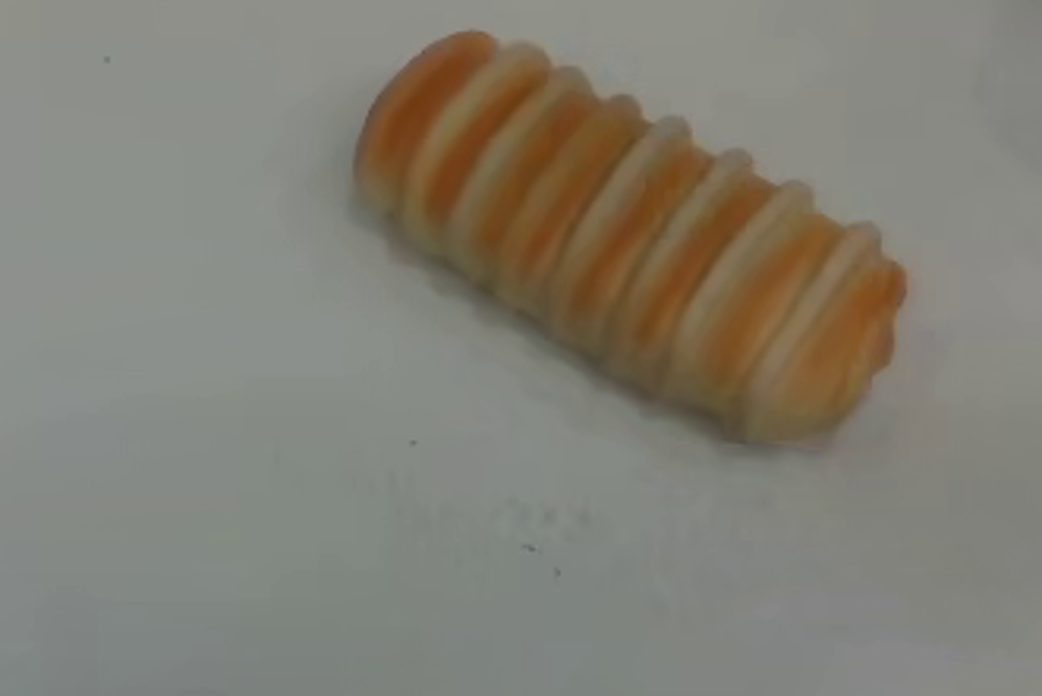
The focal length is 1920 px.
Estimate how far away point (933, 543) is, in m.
0.450
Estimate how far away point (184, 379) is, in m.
0.479
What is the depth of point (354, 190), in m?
0.508
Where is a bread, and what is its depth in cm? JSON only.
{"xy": [700, 278], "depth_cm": 44.5}
